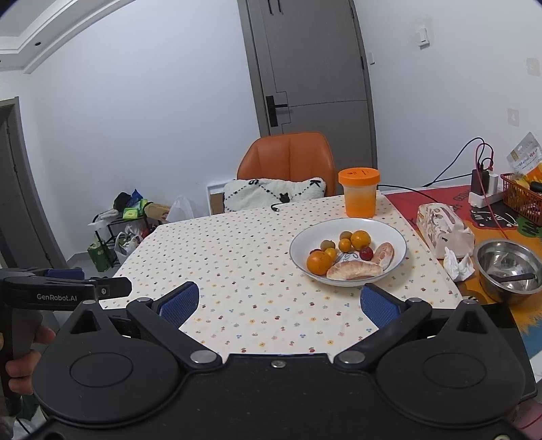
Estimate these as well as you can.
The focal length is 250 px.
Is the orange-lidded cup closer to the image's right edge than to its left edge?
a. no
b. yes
b.
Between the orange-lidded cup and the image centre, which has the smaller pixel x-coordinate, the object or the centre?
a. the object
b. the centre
b.
